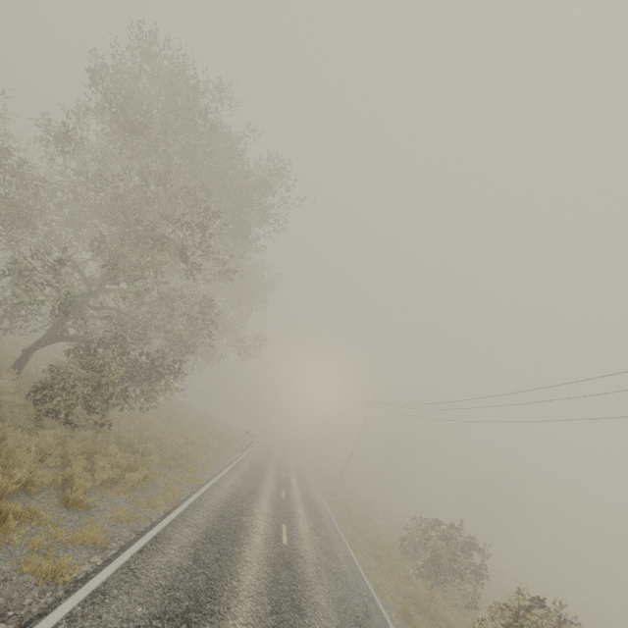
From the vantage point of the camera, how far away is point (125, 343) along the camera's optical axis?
17297mm

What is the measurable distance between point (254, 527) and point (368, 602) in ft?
14.2

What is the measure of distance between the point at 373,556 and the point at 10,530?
1644cm

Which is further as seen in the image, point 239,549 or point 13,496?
point 239,549

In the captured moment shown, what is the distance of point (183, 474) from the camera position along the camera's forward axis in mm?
13500

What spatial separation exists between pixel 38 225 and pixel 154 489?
12700 millimetres

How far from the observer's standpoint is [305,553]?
11164 mm

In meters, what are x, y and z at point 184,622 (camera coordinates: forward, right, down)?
(5.32, -2.19, 5.23)

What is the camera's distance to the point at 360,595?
10.3 meters

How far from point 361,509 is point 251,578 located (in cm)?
2643

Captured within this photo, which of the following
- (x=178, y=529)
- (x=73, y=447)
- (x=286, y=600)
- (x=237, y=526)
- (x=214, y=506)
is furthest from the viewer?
(x=214, y=506)

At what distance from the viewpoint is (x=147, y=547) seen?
703 centimetres

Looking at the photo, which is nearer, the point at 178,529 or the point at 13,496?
the point at 13,496

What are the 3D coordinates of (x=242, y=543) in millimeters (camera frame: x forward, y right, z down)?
(9445, -2140, 6892)

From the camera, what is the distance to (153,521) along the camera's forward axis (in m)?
8.57

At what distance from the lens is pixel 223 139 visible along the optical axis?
58.7 ft

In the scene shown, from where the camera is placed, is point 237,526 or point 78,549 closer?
point 78,549

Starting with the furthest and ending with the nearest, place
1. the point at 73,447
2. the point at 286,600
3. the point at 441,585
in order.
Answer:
1. the point at 441,585
2. the point at 73,447
3. the point at 286,600

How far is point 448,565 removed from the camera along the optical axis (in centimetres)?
1555
